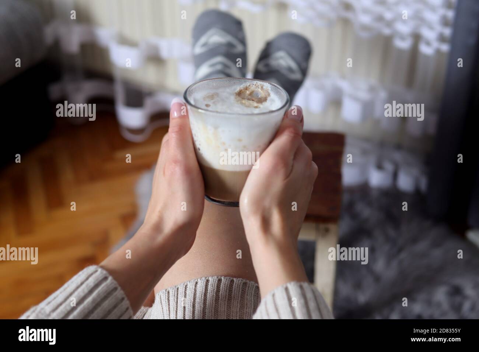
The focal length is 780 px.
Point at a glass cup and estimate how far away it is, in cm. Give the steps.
Position in the image: (230, 137)
Endpoints: (220, 204), (240, 78)
Apparent size = sqrt((240 - 220)^2 + (204 - 78)^2) = 128 px
Real size: about 9.8 cm
Depth = focal length * real size / apparent size = 780 * 9.8 / 128 = 59.7 cm
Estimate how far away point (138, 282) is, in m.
0.564
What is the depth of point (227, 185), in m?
0.623
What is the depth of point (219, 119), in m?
0.580
